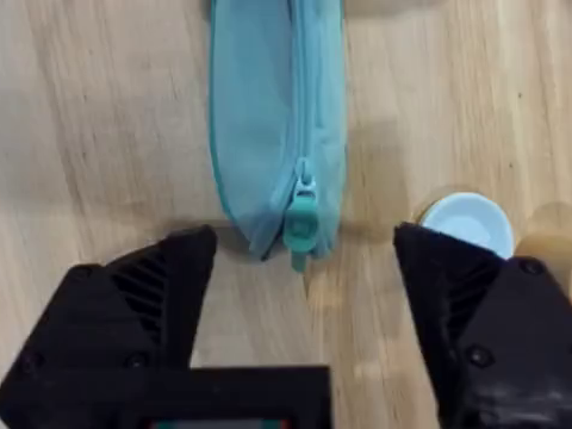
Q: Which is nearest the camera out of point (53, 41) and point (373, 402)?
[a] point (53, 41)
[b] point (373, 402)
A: a
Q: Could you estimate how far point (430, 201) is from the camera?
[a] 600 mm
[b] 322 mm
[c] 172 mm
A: b
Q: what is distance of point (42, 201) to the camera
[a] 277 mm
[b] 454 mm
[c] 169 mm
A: a
